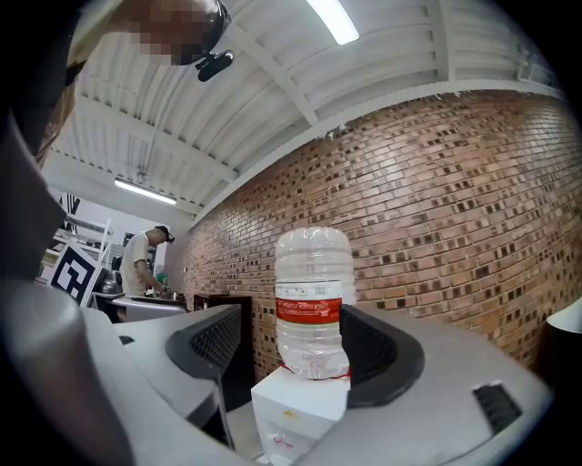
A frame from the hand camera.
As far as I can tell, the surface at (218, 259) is 5.7 feet from the camera.
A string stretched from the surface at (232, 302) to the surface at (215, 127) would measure 6.4 feet.
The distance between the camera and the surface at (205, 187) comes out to 7.8 feet.
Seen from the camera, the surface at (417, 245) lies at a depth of 1.9 feet.
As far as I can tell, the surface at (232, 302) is 3.3 feet from the camera.
